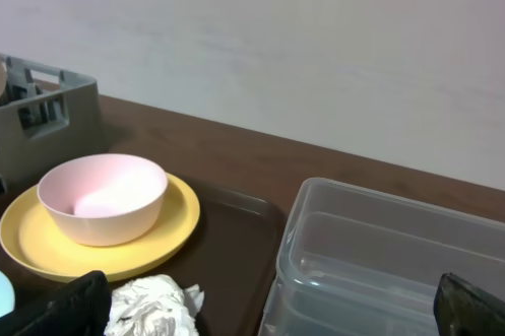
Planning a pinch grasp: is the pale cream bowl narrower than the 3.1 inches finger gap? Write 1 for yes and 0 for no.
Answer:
0
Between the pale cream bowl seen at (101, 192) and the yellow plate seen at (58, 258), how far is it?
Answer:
3.6 inches
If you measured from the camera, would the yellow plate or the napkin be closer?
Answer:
the napkin
